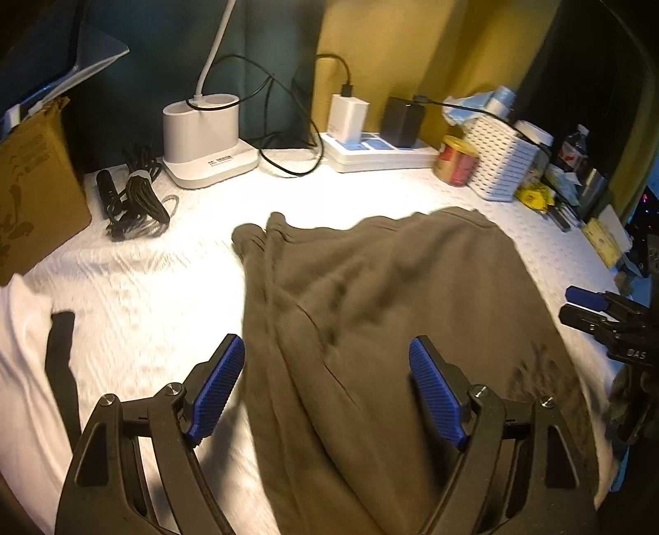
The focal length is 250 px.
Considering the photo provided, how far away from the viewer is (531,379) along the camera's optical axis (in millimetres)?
131

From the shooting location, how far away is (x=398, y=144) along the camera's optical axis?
11.84 inches

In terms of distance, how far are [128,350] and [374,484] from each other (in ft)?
0.50

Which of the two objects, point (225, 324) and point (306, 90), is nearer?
point (225, 324)

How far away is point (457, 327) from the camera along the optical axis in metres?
0.15

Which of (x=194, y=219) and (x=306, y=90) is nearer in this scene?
(x=194, y=219)

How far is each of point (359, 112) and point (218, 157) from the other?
0.550 ft

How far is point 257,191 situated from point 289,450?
21.3 centimetres

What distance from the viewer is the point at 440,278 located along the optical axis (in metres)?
0.17

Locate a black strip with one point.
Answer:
(59,362)

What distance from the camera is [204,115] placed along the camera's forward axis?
19.9 cm

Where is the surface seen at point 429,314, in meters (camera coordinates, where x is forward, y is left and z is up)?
(0.151, -0.066, -0.028)

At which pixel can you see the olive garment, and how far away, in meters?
[391,296], 0.153 meters

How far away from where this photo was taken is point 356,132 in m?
0.27

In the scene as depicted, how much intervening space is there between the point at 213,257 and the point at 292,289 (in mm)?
68

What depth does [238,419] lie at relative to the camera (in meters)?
0.11

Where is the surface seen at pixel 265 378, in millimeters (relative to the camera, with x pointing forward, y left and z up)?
(112, 30, -52)

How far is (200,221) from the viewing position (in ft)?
0.62

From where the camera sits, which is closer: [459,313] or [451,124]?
[459,313]
